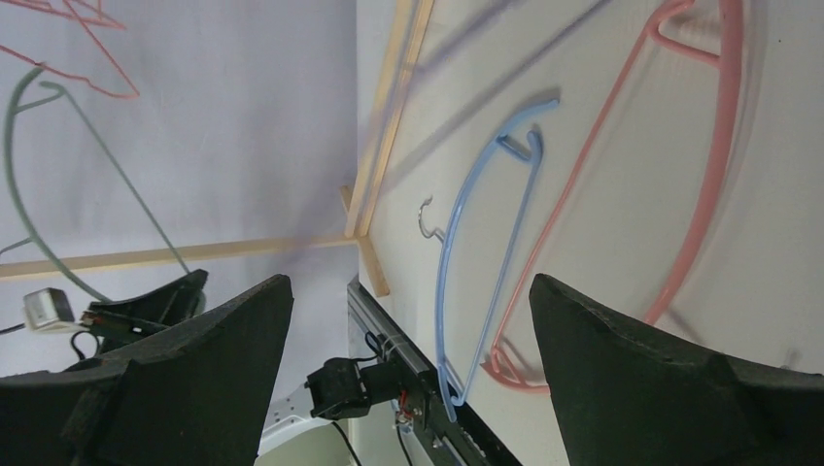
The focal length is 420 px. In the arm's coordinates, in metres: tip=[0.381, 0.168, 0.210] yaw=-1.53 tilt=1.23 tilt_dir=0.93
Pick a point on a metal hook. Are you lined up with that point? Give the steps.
Metal hook: at (436, 232)
Going straight down, the gripper lands at: (738, 225)
Error right in the picture ~ -0.347 m
Error up in the picture ~ -0.085 m
Picture right, in the arm's axes = (cos(yaw), sin(yaw)) = (cos(-1.53), sin(-1.53)) = (0.041, -0.999)
Picture up, in the arm's axes = (-sin(yaw), cos(yaw)) = (0.999, 0.041)
Move = error right * picture right + error up * picture up = -0.347 * (0.041, -0.999) + (-0.085) * (0.999, 0.041) = (-0.099, 0.343) m
New position = tip + move = (0.381, 0.168) + (-0.099, 0.343) = (0.282, 0.511) m
Distance to move = sqrt((-0.099)**2 + 0.343**2) = 0.357 m
Lined up (within 0.02 m)? 0.357 >= 0.02, so no
